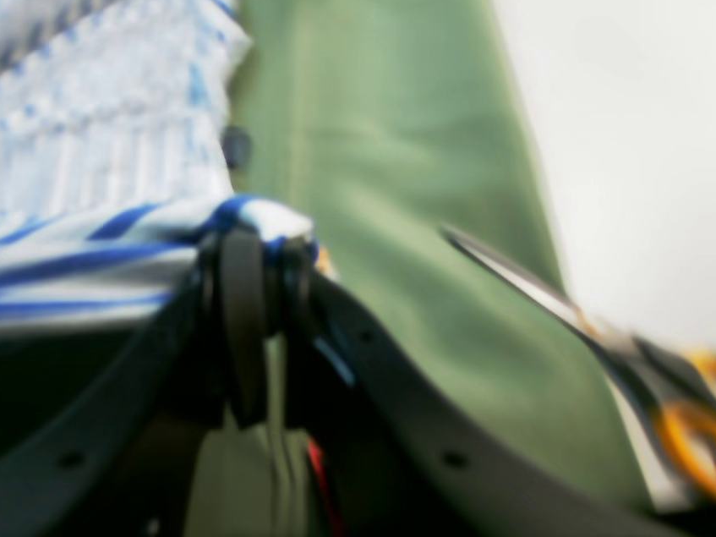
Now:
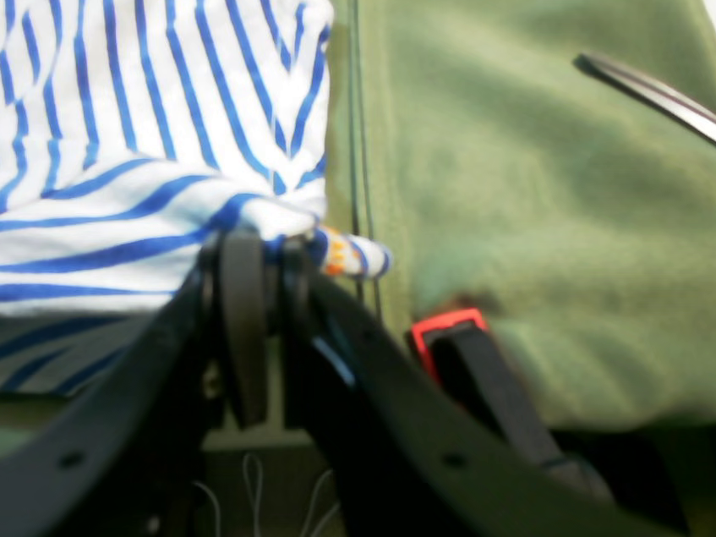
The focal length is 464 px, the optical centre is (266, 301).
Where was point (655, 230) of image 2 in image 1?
[497, 376]
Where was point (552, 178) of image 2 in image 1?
[421, 328]
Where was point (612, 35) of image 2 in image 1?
[470, 211]
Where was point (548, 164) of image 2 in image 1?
[418, 316]
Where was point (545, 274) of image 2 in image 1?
hidden
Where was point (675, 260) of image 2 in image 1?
[511, 402]
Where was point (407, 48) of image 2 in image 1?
[313, 209]
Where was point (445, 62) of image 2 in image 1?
[343, 223]
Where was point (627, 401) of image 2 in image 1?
hidden
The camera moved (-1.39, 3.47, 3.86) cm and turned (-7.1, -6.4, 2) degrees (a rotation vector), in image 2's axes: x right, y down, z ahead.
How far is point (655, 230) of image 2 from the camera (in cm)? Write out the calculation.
Match in image 1: (497, 376)
Lens distortion: small
Corrected for the turn = (497, 376) rotated by (7.1, 6.4, -2) degrees = (564, 311)
Shift in x = 564 - 655 = -91 px
Pixels from centre = 564 - 266 = 298 px
Depth = (focal length * move right - pixels from centre * move ahead) / shift = (464 * (-1.39) - 298 * 3.86) / (-91) = (-644.96 - 1150.28) / (-91) = -1795.24 / (-91) = 19.7 cm
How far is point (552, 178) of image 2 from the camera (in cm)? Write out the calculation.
Match in image 1: (421, 328)
Lens distortion: small
Corrected for the turn = (421, 328) rotated by (7.1, 6.4, -2) degrees = (481, 264)
Shift in y = 264 - 178 = 86 px
Pixels from centre = 264 - 301 = -37 px
Depth = (focal length * move down - pixels from centre * move ahead) / shift = (464 * 3.47 - (-37) * 3.86) / 86 = (1610.08 - (-142.82)) / 86 = 1752.9 / 86 = 20.4 cm
